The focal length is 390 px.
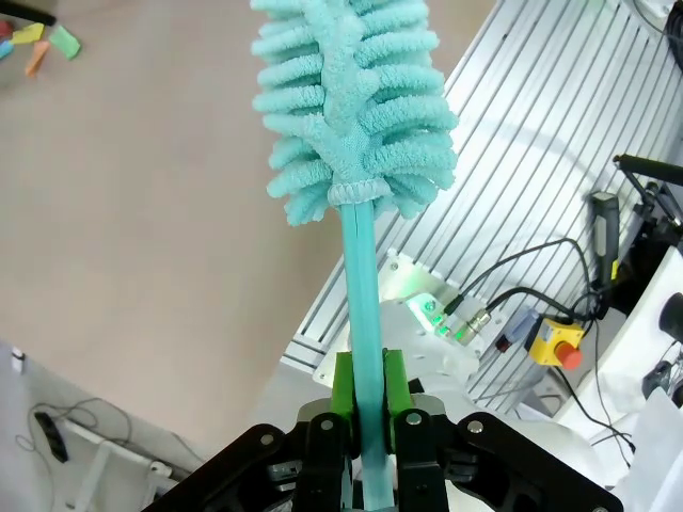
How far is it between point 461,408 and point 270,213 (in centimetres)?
27.0

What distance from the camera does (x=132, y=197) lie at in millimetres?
344

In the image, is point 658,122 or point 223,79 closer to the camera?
point 223,79

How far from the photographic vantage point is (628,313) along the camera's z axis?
0.580 m

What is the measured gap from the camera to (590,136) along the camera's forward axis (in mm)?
519

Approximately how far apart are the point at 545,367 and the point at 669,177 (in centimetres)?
43.9

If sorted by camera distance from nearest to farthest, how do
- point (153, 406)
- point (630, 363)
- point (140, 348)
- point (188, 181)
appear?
point (188, 181)
point (140, 348)
point (153, 406)
point (630, 363)

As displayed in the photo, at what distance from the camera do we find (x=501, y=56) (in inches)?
18.44

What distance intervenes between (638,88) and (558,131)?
22.2cm

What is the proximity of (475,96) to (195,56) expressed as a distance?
0.370 m

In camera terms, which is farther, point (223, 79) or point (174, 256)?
point (174, 256)

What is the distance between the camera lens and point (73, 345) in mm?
392

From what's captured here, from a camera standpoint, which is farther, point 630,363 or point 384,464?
point 630,363

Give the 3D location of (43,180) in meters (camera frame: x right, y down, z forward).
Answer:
(-0.326, -0.088, 0.320)

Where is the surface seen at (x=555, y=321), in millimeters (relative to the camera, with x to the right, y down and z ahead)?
(370, 104, 609)

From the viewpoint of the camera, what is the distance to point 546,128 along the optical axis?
510mm

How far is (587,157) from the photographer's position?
530 millimetres

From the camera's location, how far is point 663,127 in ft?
1.727

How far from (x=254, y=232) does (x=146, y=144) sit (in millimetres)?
140

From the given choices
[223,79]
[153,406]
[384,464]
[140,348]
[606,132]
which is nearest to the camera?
[384,464]

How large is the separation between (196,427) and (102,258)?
0.249 m

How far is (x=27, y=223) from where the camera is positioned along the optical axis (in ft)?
1.089

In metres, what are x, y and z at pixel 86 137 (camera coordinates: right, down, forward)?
(-0.260, -0.126, 0.314)
